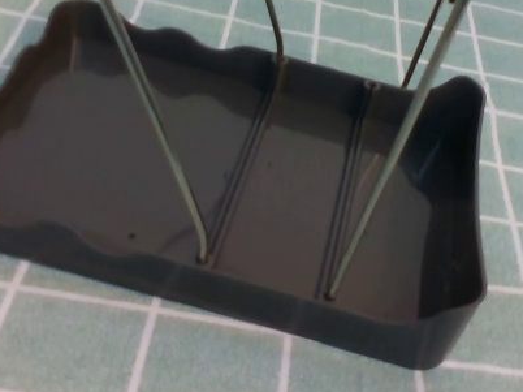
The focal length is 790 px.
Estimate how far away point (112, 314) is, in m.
0.298
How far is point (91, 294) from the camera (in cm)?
30.2
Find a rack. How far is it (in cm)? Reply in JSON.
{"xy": [95, 237], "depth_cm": 29.7}
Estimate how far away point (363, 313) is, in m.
0.325
